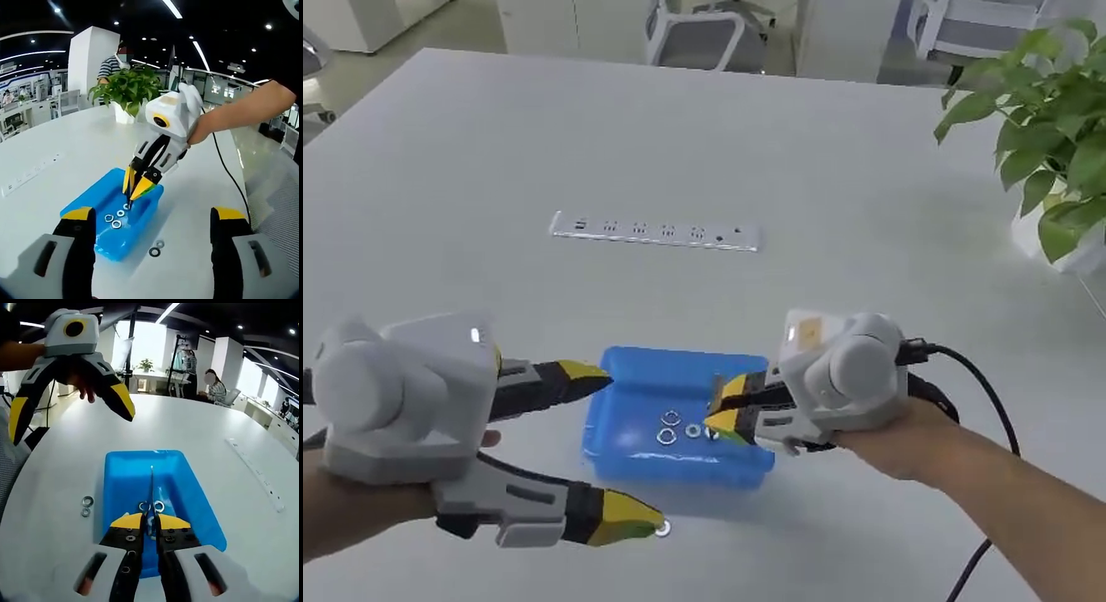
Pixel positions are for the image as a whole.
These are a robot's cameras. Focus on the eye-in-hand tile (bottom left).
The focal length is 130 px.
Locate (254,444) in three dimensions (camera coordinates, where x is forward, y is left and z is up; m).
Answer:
(0.406, -0.421, 0.034)

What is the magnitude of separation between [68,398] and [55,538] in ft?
12.599

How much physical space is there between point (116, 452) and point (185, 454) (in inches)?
6.76

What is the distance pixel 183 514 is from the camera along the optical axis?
0.173 metres

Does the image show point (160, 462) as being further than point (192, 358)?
No

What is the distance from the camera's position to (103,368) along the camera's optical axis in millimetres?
139

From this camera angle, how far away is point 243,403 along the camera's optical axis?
2312 millimetres

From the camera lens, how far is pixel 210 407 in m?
0.701

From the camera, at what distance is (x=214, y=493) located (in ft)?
0.706

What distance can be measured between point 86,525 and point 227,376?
4563 mm

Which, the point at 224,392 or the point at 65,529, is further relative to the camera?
the point at 224,392

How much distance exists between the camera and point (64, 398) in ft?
9.782

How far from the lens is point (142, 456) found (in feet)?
0.668

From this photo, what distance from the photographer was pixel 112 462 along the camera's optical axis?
193 millimetres

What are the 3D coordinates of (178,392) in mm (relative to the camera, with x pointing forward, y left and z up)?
(2157, -515, 1083)

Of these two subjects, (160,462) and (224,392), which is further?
(224,392)

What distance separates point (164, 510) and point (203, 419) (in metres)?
0.440
